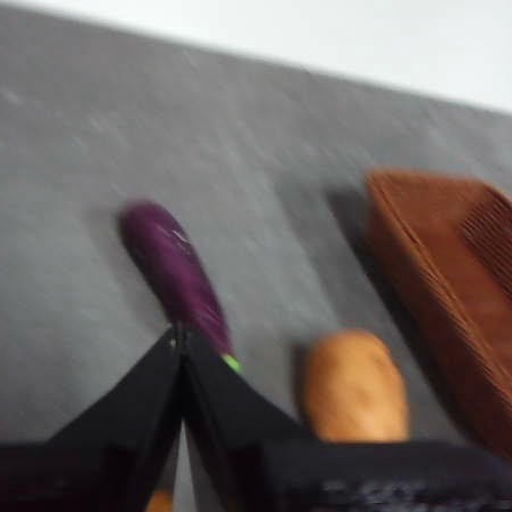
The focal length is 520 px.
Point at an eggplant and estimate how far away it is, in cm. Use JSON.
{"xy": [174, 276], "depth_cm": 36.4}
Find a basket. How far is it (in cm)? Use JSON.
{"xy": [447, 296], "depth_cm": 41.3}
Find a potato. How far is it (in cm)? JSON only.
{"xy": [356, 386], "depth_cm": 32.4}
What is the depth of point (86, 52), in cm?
59.3
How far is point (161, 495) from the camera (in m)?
0.100
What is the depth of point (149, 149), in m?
0.508
